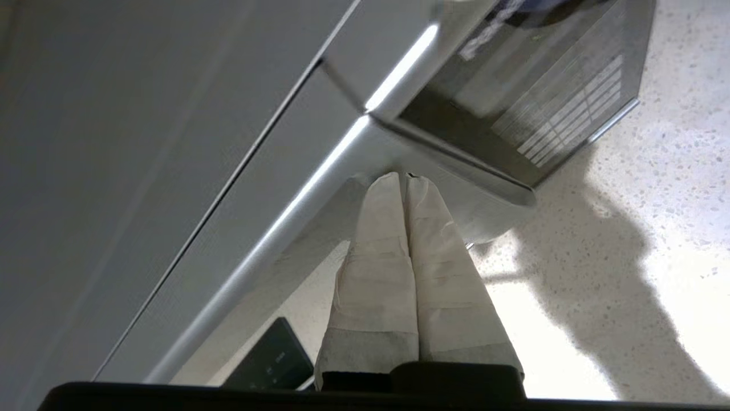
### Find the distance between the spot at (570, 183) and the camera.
Roughly 32.9 cm

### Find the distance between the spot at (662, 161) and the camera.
Roughly 29.2 cm

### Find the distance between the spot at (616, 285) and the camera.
Roughly 30.6 cm

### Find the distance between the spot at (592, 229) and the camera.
Roughly 31.7 cm

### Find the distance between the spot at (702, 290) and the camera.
Roughly 27.6 cm

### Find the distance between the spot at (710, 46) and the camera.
Roughly 28.0 cm

